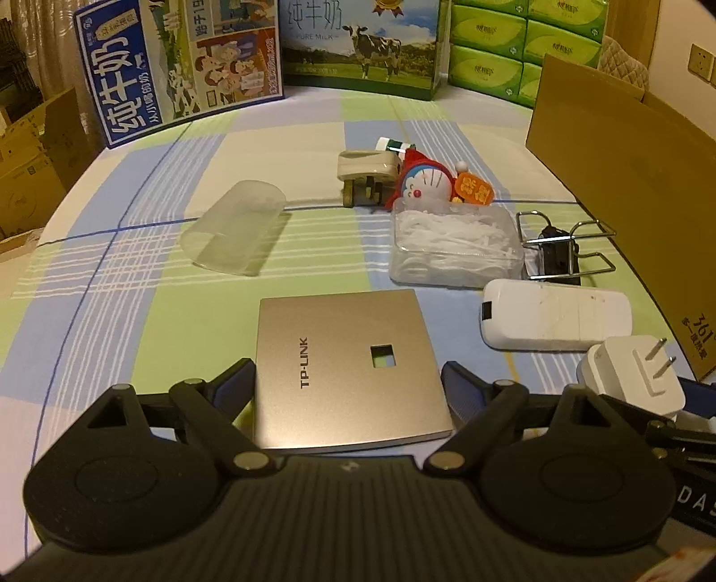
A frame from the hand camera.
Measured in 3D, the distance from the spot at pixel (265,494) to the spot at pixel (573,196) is 37.3 cm.
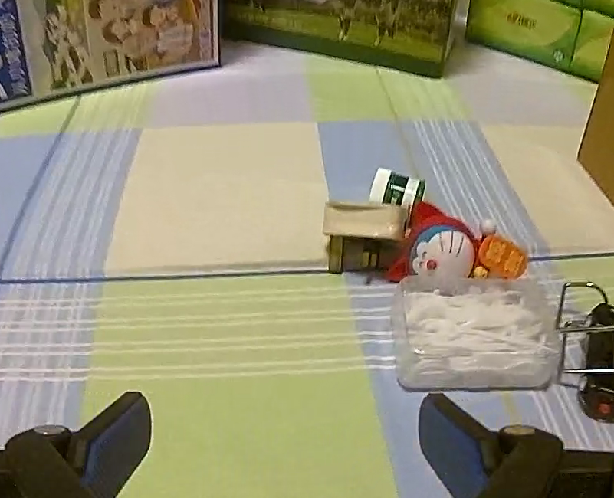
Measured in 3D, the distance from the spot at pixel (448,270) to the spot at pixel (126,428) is 23.0 cm.
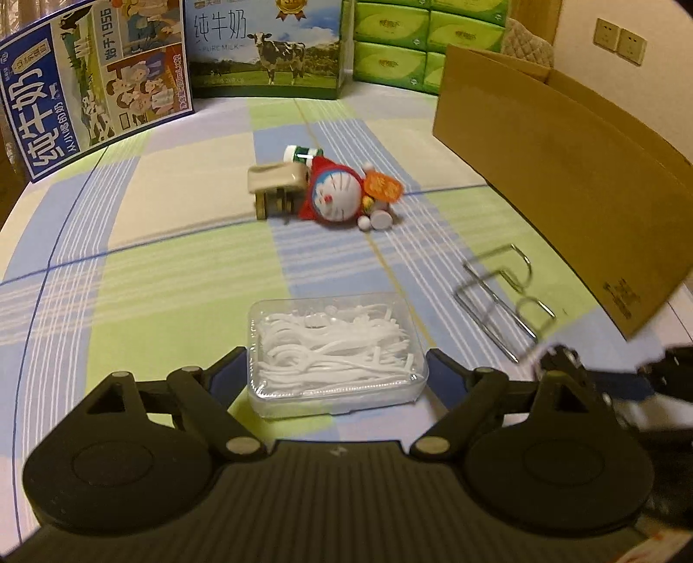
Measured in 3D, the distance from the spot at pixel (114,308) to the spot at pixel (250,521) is 21.2 cm.
